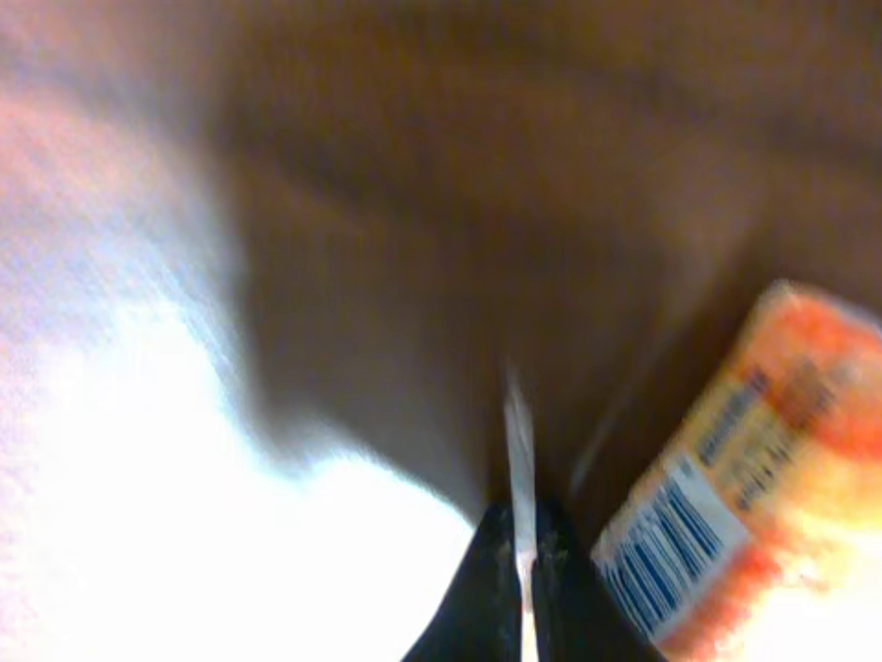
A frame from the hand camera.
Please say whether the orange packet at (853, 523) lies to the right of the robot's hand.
yes
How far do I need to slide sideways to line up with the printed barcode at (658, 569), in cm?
2.2 centimeters right
